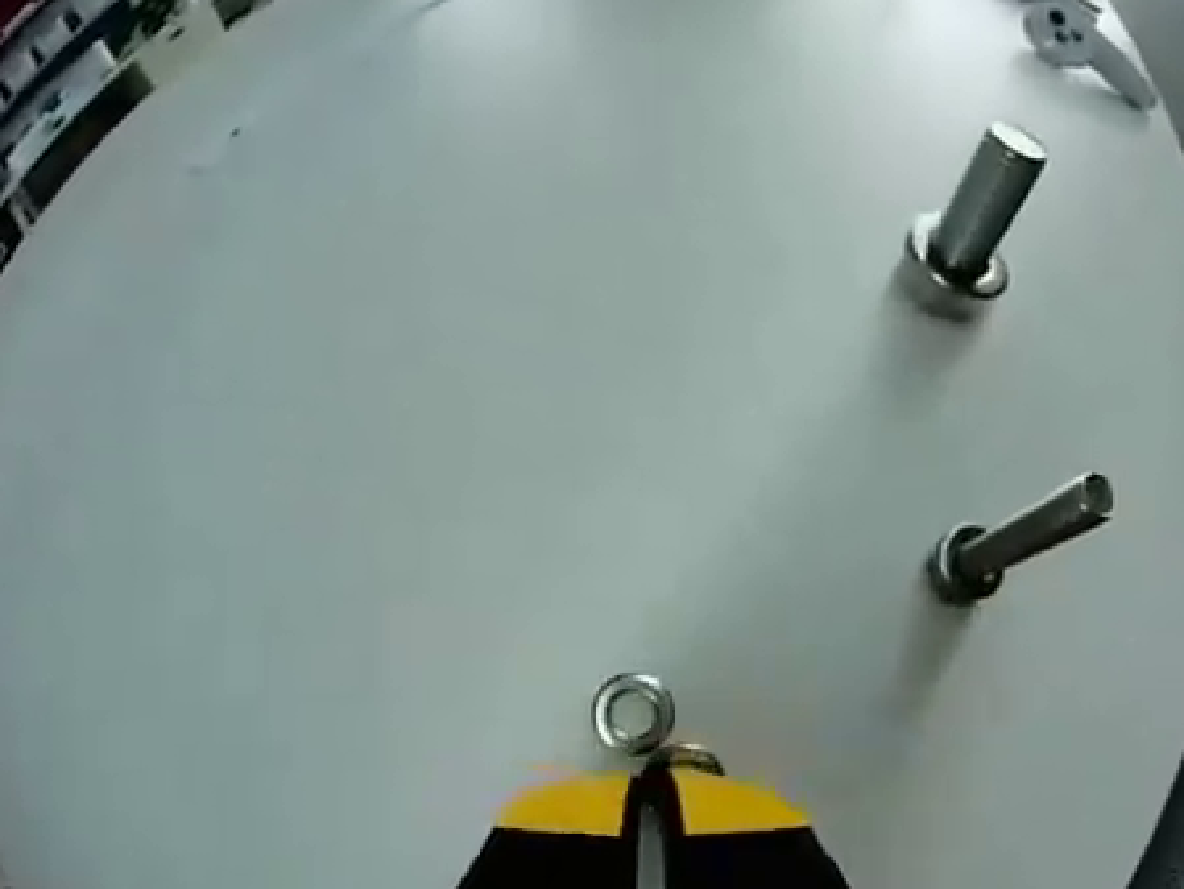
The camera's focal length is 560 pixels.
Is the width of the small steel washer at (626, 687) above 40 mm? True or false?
false

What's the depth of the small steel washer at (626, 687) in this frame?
About 13.0 cm from the camera.

